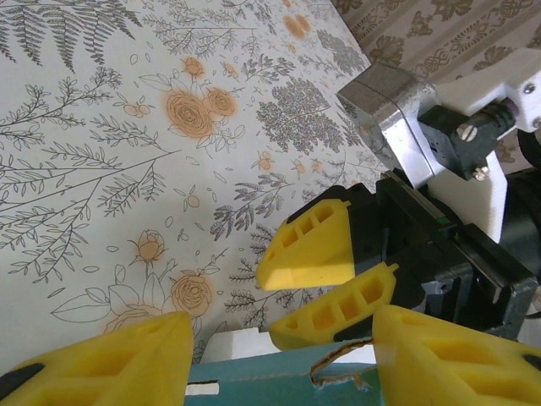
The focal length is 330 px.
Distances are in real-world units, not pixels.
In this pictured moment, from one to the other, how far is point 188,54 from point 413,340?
29.6 cm

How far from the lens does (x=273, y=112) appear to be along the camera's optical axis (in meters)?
0.343

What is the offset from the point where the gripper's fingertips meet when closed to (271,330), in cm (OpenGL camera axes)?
(-0.3, -2.3, -5.6)

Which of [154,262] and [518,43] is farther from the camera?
[518,43]

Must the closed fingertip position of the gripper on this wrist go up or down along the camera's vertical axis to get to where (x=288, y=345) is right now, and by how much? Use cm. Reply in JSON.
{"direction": "down", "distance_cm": 2.9}

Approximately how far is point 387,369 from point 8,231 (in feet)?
0.573

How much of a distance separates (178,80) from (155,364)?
0.250 metres

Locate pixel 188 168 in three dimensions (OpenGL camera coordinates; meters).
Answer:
(-0.063, 0.025, -0.241)

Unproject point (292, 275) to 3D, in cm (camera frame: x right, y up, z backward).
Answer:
(1.0, -4.0, -18.3)

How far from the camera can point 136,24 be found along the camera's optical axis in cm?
26.8

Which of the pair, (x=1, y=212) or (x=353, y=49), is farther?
(x=353, y=49)

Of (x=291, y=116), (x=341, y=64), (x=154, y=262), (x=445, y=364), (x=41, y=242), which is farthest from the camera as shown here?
(x=341, y=64)

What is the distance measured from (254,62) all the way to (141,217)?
0.770ft

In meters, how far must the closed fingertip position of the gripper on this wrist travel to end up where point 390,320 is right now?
0.031

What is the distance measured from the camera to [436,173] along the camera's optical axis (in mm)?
126

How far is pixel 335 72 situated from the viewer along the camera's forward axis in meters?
0.494

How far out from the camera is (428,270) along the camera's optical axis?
4.95 inches

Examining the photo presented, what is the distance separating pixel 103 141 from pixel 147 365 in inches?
7.03

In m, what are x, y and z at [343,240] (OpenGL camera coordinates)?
(0.038, -0.020, -0.180)

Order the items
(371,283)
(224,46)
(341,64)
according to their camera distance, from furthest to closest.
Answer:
(341,64) > (224,46) > (371,283)

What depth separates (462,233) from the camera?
0.456 ft

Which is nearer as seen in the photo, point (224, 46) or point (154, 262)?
point (154, 262)

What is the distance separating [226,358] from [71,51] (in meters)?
0.223

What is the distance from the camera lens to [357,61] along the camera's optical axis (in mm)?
582

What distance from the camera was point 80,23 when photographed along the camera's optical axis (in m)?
0.232

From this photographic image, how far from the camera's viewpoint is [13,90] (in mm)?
184

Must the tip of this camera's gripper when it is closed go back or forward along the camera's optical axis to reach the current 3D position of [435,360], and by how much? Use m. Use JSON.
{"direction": "back", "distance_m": 0.031}
